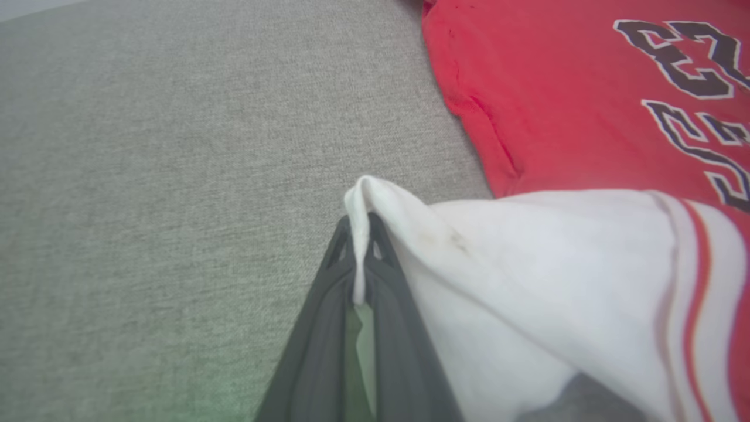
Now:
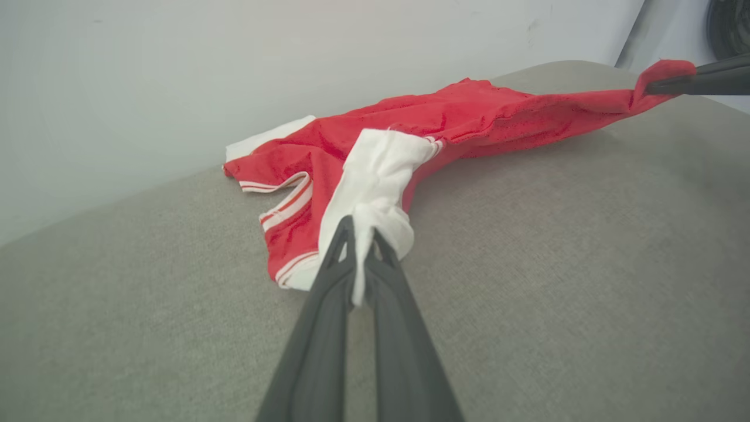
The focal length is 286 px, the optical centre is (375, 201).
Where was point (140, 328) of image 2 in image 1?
[173, 87]
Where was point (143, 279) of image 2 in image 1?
[187, 43]
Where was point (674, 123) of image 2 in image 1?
out of view
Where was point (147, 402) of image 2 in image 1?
[165, 163]
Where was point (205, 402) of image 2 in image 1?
[244, 181]
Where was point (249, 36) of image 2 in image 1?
out of view
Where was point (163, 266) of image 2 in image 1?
[213, 35]
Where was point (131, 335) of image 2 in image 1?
[161, 92]
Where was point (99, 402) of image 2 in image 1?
[104, 152]
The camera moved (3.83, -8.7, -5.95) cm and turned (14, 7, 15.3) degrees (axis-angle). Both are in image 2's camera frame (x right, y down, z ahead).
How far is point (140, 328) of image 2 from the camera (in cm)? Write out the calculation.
Match in image 1: (173, 87)
Lens distortion: too large to triangulate
Depth ≈ 20.4 cm
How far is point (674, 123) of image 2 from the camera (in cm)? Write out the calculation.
Match in image 1: out of view, so can't triangulate
Depth ≈ 36.5 cm
